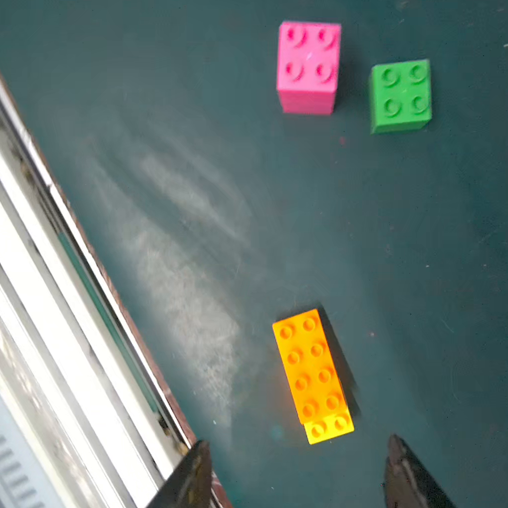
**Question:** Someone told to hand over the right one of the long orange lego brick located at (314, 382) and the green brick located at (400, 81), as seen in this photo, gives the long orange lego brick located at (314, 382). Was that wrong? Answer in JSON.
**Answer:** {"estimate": "yes"}

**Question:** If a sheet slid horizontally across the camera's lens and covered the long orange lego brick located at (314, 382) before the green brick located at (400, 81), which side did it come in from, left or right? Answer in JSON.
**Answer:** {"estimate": "left"}

